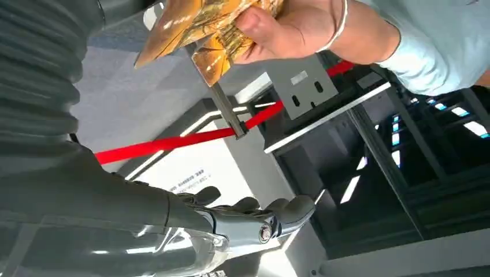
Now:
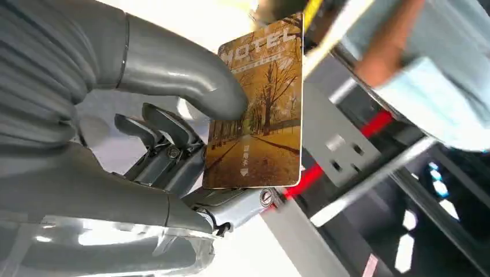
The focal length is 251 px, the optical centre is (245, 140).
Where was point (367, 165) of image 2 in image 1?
[324, 103]
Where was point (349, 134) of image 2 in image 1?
[313, 72]
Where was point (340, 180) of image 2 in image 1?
[295, 114]
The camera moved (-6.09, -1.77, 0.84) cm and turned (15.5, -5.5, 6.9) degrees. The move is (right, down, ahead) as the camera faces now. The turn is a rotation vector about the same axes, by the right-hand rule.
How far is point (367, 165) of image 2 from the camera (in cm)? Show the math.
In image 1: (324, 103)
Lens distortion: small
Corrected for the turn = (324, 103) rotated by (-15.5, 5.5, -6.9) degrees = (350, 160)
Shift in x = 350 - 367 = -17 px
Pixels from centre = 350 - 245 = 105 px
Depth = (focal length · move right - pixels from centre · move ahead) / shift = (251 · (-6.09) - 105 · 0.84) / (-17) = (-1528.59 - 88.2) / (-17) = -1616.79 / (-17) = 95.1 cm
